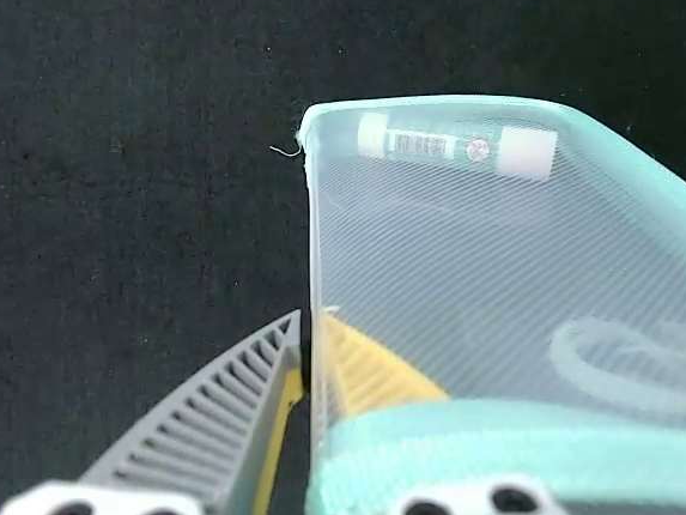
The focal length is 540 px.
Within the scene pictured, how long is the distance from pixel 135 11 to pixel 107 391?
7.49 inches

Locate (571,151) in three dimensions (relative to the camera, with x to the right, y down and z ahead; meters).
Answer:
(0.102, -0.047, 0.241)

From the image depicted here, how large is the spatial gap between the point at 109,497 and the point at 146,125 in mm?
230

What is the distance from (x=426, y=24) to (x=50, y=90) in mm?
192

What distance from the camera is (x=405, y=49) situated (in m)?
0.260

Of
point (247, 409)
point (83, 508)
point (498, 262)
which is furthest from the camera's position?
point (498, 262)

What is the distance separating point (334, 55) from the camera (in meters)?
0.264

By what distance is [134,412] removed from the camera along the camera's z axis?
26.7cm

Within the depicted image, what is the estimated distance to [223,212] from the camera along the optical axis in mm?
266

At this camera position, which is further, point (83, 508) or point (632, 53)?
point (632, 53)

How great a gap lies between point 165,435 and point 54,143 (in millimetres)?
231

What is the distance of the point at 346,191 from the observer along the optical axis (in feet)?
0.812

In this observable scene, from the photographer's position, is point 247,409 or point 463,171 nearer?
point 247,409

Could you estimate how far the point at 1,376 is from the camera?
27.4 centimetres

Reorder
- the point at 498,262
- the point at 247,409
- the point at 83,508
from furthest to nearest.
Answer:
the point at 498,262
the point at 247,409
the point at 83,508

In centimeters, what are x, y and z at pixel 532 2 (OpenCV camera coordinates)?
(9.0, -12.1, 25.5)

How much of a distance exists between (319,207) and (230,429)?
15.8cm

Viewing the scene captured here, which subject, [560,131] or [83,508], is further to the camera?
[560,131]

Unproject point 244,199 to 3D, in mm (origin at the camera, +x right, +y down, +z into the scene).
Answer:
(-48, -29, 265)

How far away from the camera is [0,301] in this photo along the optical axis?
27.6 cm

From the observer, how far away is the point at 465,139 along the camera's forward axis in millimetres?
246

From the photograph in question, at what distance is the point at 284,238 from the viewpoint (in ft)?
0.862

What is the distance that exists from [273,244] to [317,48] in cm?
9.9
